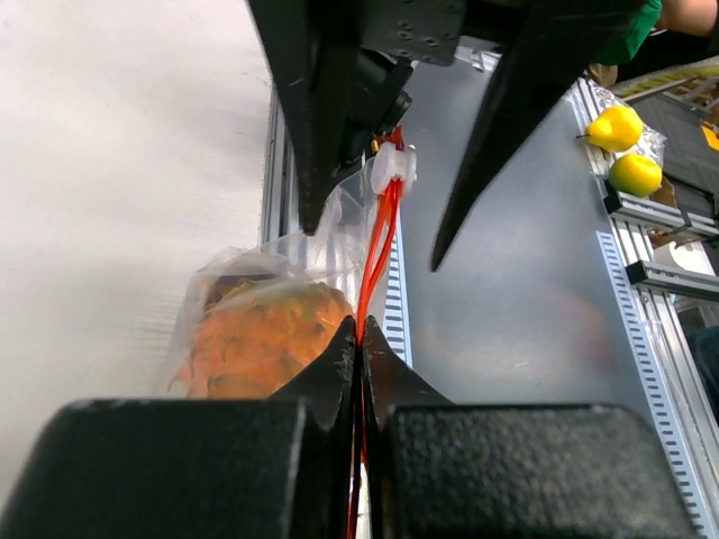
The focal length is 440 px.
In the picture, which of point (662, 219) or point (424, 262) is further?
point (662, 219)

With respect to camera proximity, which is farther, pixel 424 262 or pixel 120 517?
pixel 424 262

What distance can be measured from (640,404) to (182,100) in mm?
637

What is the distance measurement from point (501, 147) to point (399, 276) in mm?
331

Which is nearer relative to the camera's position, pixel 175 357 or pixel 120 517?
pixel 120 517

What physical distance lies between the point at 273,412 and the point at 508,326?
1.648 ft

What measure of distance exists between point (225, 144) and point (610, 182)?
60.9cm

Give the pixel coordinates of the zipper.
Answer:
(376, 240)

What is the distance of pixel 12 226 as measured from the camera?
1.115 feet

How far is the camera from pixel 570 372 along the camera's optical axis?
511 millimetres

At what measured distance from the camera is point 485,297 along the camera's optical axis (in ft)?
1.668

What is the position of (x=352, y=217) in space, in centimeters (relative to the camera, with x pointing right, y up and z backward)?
(-1.2, 6.0, -47.1)

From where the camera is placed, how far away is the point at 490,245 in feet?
1.800

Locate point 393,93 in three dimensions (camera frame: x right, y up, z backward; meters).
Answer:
(0.029, 0.169, -0.414)

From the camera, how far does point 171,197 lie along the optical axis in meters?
0.405

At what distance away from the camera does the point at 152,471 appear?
0.031m

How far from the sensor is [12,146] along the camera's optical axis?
14.39 inches

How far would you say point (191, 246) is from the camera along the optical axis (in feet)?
1.288
